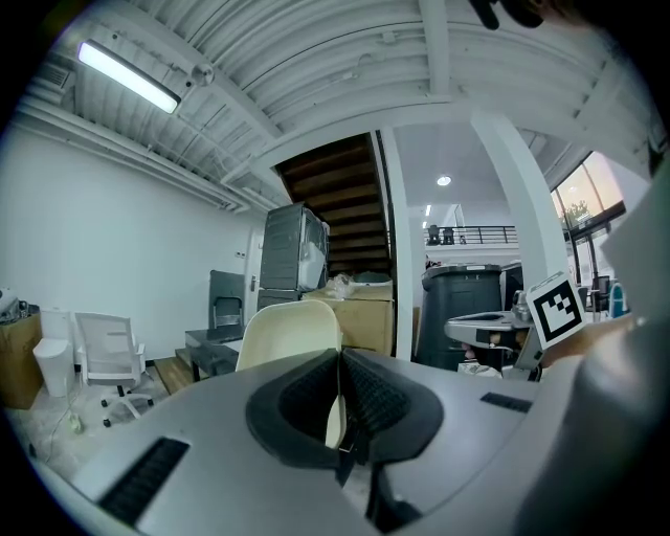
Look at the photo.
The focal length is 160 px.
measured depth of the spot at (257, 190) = 7 ft
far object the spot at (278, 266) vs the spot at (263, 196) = The spot at (263, 196)
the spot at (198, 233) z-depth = 6 ft
